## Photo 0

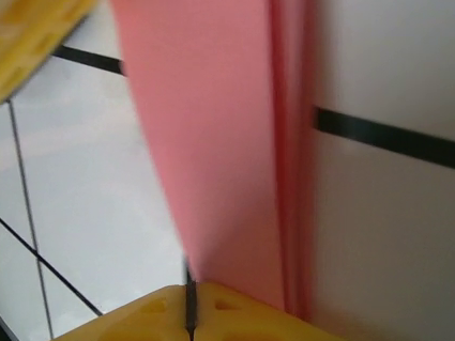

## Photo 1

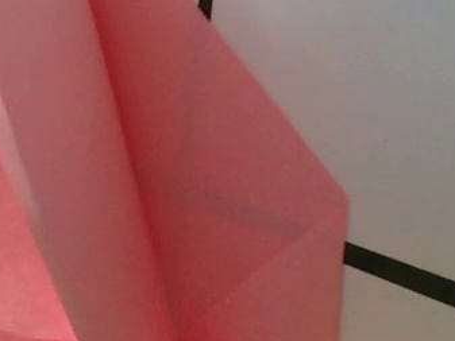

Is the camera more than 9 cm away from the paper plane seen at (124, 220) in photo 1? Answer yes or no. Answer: Yes
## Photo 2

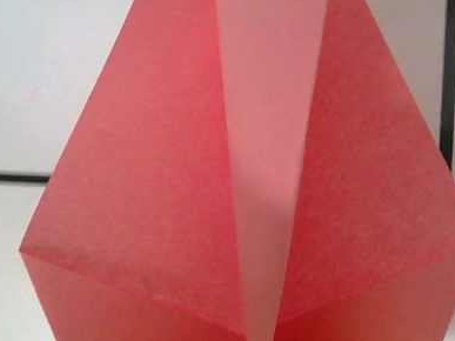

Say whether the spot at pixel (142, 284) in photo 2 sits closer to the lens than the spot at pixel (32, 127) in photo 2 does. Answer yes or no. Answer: Yes
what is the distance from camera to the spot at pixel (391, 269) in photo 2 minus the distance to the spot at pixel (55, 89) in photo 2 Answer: -9.2 cm
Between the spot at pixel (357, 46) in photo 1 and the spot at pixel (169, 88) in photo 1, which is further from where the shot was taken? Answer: The spot at pixel (169, 88) in photo 1
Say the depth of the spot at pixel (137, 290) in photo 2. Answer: 8.3 cm
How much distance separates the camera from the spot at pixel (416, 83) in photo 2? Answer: 13.8 cm
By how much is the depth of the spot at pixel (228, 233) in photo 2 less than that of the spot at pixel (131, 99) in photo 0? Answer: 2.3 cm
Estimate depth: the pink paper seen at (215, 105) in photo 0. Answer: 8.3 cm
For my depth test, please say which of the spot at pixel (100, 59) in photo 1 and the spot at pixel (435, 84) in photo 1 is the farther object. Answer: The spot at pixel (100, 59) in photo 1
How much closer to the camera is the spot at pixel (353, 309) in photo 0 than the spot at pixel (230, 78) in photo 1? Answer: 2.5 cm
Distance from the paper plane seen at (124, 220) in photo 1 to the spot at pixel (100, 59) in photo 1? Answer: 3.7 cm
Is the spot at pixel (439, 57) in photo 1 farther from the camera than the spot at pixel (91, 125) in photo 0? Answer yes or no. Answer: No
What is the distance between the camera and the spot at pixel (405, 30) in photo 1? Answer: 8.5 cm
